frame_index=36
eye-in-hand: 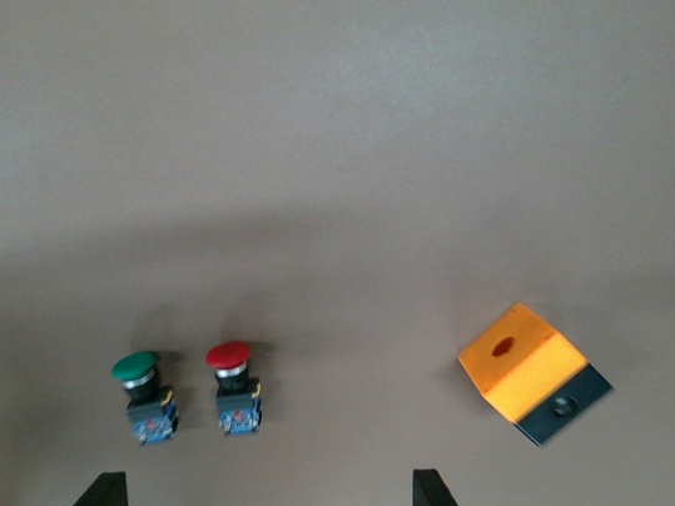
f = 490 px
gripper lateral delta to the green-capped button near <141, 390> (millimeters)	128 to the left
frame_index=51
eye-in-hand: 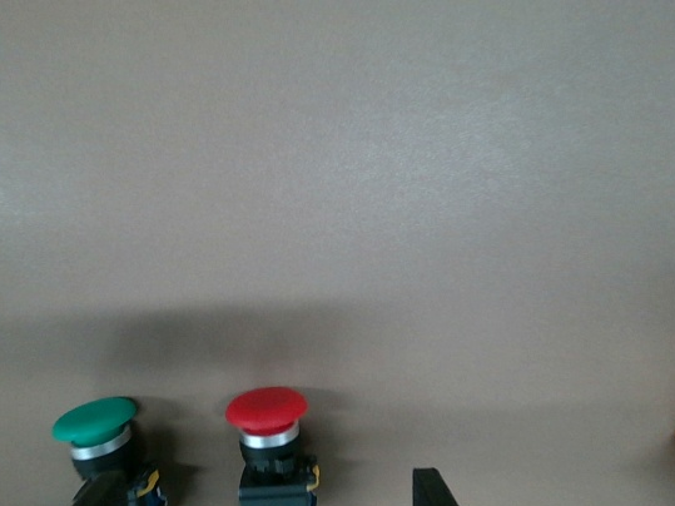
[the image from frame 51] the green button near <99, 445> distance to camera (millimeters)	228
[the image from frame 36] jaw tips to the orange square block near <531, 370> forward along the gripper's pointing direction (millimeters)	188
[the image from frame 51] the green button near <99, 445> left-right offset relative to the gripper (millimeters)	84 to the left
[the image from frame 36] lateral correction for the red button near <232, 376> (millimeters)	46 to the left
